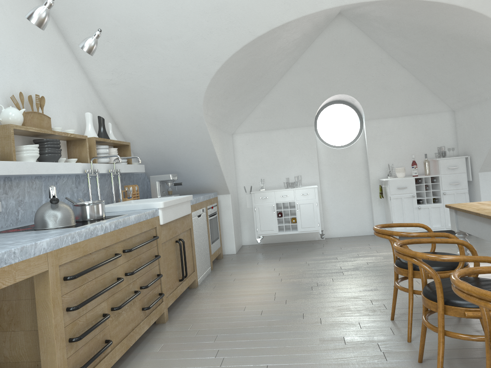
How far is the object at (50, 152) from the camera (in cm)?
354.1
